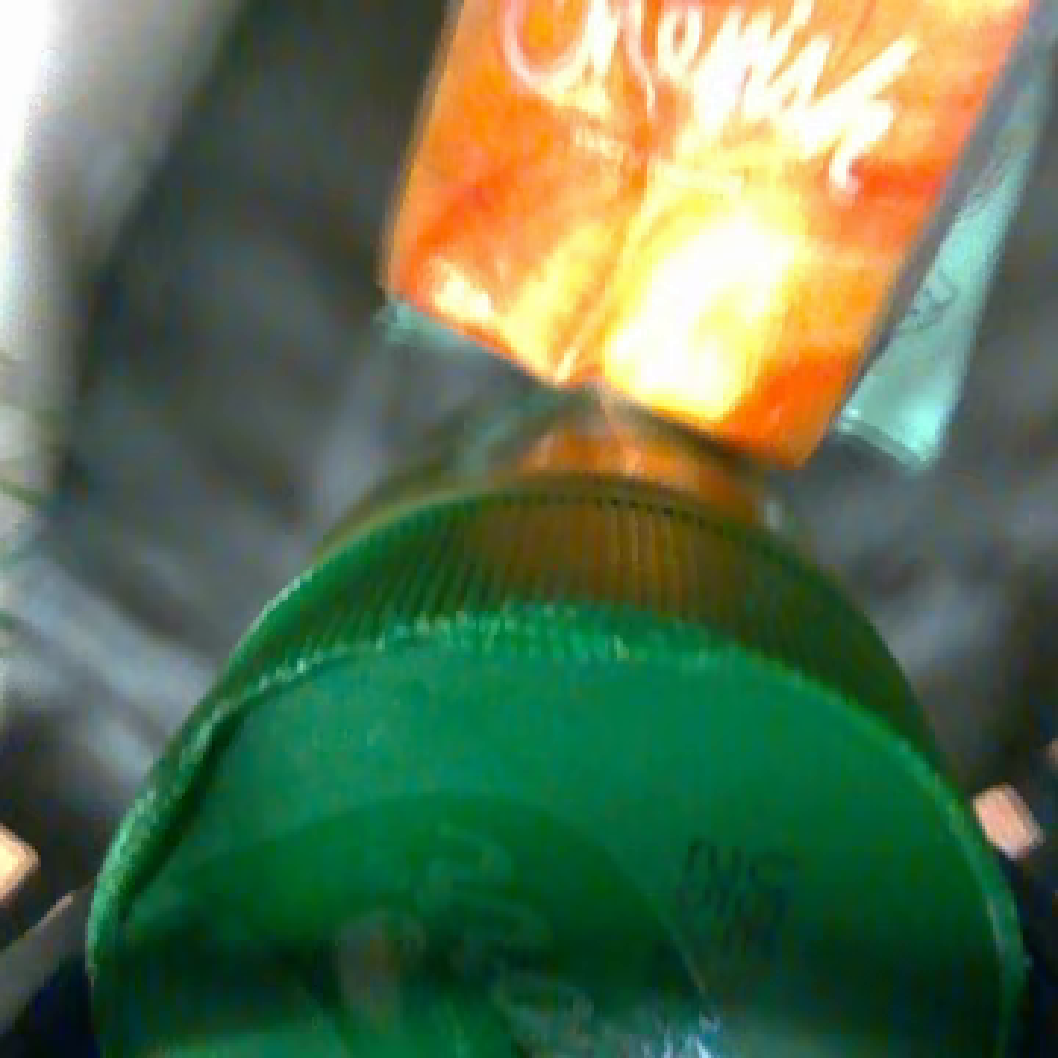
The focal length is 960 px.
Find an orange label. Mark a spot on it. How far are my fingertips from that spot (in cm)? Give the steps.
Where the fingertips would meet: pixel (551, 868), depth: about 9.5 cm
Orange label: pixel (686, 151), depth: about 9.0 cm
Ahead = object depth - fingertip depth = 9.0 - 9.5 = -0.5 cm
Right of the fingertips: about 1.3 cm
Down from the fingertips: about -7.0 cm
Distance = sqrt(ahead^2 + right^2 + down^2) = sqrt((-0.5)^2 + 1.3^2 + (-7.0)^2) = 7.1 cm
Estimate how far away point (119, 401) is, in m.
0.16
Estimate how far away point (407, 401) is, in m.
0.16
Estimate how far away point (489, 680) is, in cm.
7.0
